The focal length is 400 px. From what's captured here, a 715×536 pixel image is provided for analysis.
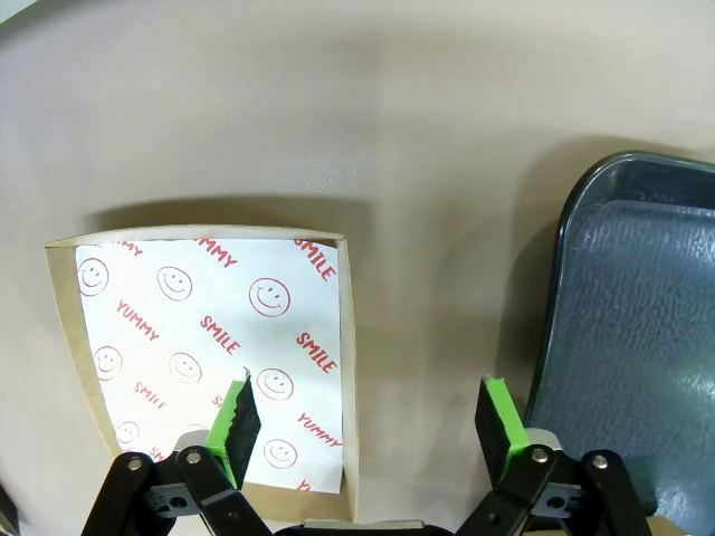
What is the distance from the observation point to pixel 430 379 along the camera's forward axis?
173 mm

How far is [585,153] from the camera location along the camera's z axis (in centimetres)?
13.6

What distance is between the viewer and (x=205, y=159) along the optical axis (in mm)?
150

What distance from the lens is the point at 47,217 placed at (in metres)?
0.17

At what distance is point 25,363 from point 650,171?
353mm

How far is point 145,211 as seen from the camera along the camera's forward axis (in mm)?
159

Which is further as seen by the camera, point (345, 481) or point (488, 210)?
point (345, 481)

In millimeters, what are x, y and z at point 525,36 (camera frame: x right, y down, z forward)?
(62, -90, 124)

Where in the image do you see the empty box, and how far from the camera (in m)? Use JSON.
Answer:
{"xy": [207, 357], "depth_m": 0.179}

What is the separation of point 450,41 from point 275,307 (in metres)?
0.12

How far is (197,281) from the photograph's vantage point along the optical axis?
164 millimetres

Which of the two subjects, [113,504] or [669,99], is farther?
[669,99]

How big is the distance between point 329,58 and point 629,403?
0.21 m

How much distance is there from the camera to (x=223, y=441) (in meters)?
0.10

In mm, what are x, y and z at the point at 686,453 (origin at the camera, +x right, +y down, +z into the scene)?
(205, 110, 174)

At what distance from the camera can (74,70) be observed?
0.14 meters

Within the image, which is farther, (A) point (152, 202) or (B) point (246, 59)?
(A) point (152, 202)

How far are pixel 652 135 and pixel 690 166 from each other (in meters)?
0.03
